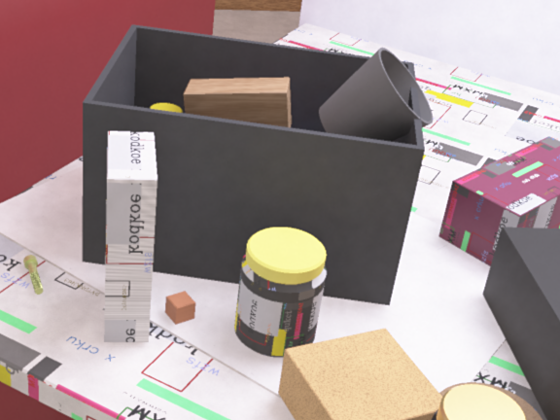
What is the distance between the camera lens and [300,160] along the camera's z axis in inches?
31.55

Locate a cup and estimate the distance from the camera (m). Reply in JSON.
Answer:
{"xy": [375, 101], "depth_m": 0.836}

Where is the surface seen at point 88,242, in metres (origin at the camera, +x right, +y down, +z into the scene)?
(-0.183, 0.031, 0.864)

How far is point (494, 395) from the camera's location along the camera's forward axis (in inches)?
24.43

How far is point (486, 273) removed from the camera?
3.089 feet

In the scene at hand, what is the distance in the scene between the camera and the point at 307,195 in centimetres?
81.9

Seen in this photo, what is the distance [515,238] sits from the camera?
33.48 inches

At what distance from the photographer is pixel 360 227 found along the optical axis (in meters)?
0.832

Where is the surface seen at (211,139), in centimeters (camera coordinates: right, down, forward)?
(-6.0, -6.2, 79.7)

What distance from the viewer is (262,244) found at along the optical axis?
76.7 cm

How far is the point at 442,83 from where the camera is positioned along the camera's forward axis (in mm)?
1372

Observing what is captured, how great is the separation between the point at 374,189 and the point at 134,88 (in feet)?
1.060

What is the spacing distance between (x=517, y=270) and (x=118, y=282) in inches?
14.13

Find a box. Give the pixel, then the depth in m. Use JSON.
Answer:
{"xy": [523, 195], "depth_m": 0.943}
